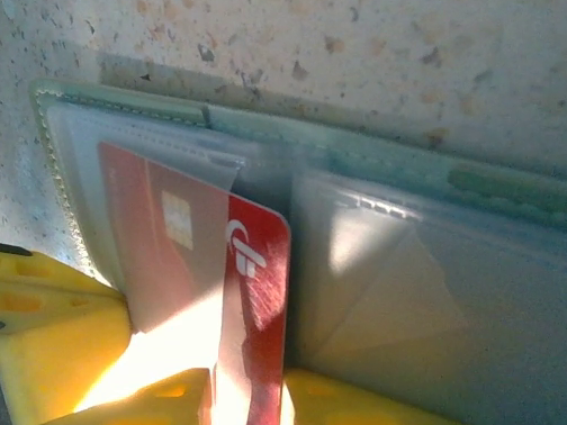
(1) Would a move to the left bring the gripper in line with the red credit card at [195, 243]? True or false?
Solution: True
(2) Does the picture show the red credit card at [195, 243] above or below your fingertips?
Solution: Above
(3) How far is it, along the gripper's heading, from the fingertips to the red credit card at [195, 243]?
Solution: About 1.1 cm
